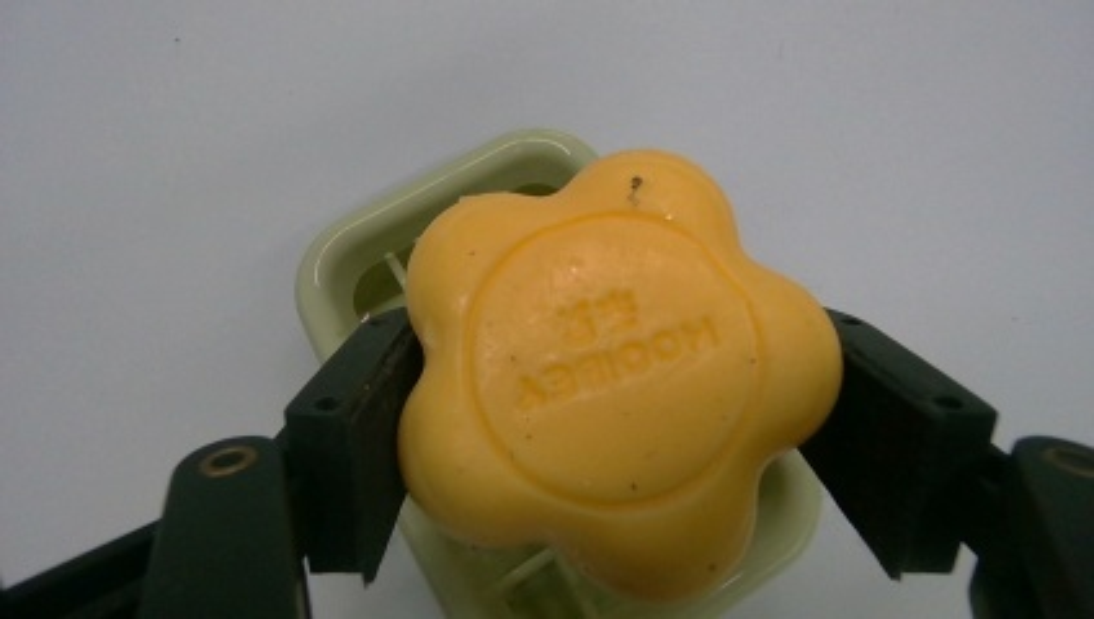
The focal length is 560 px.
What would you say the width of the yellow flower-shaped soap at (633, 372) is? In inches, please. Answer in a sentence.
From the image, the width of the yellow flower-shaped soap at (633, 372) is estimated at 2.2 inches.

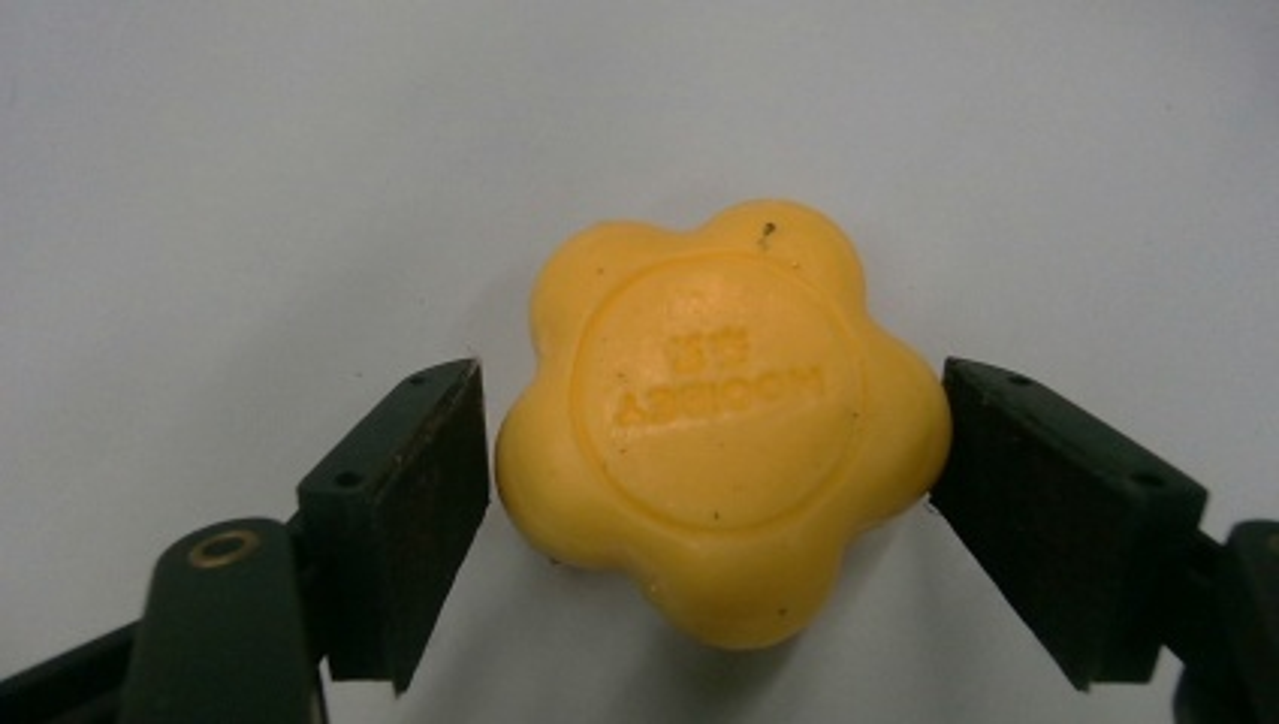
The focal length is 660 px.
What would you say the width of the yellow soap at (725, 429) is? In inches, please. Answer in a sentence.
From the image, the width of the yellow soap at (725, 429) is estimated at 2.2 inches.

